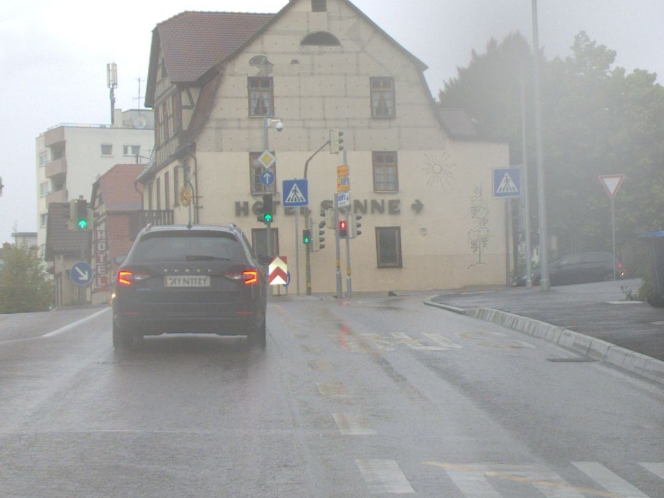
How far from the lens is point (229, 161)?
7977cm

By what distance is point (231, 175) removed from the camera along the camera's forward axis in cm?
7976

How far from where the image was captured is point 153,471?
11.9 meters

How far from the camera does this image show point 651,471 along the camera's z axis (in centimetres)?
1207

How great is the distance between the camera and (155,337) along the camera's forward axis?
73.0 feet

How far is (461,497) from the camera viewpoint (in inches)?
428

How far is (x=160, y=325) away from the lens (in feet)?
73.0

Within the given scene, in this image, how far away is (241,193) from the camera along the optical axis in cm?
7976

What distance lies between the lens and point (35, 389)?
17085 millimetres
